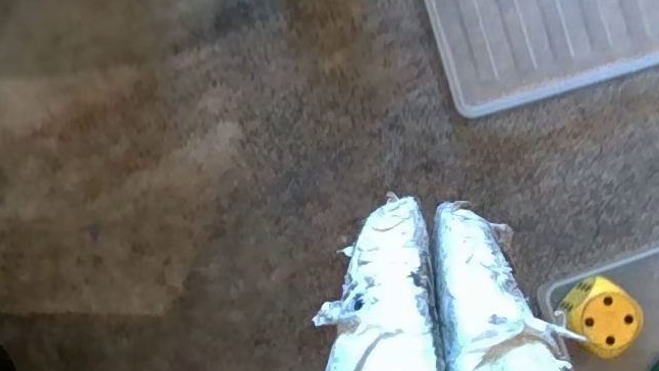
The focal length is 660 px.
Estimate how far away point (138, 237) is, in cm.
56.2
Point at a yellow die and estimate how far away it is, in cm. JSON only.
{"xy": [601, 310], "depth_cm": 50.4}
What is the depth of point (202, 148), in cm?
55.9
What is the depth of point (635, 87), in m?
0.555
